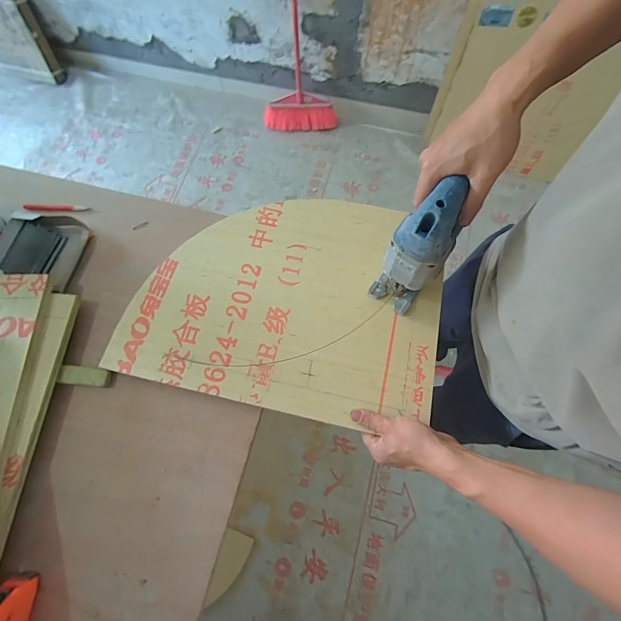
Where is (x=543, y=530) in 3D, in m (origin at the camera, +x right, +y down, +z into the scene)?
(0.209, 0.197, 0.284)

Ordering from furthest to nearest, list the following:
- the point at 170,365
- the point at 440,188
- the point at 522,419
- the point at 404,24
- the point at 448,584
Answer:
the point at 404,24
the point at 448,584
the point at 170,365
the point at 522,419
the point at 440,188

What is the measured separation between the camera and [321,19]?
4.135 ft

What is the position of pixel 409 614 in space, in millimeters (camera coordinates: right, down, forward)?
(307, 946, 986)

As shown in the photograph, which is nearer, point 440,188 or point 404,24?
point 440,188

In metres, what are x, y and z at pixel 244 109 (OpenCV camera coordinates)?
(-0.336, -1.017, 1.608)

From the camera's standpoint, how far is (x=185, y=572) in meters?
0.423

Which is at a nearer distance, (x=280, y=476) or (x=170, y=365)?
(x=170, y=365)

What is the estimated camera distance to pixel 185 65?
60.67 inches

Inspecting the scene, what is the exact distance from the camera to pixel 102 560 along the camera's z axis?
17.11 inches

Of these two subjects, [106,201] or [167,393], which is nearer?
[167,393]

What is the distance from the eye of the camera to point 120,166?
5.029ft

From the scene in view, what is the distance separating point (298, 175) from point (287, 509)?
4.611ft

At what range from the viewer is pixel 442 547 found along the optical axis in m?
1.043

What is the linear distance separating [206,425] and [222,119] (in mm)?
1630

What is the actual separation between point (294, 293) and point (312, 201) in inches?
7.13

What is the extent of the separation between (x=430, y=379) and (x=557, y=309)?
0.220 m

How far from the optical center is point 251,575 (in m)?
1.066

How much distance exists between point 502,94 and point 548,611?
1.425 metres

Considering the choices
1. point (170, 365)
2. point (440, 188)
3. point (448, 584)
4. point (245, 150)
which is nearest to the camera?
point (440, 188)

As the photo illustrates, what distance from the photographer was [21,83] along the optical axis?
1.638 m

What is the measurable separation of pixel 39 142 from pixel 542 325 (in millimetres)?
2194

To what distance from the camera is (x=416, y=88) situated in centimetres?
141.0
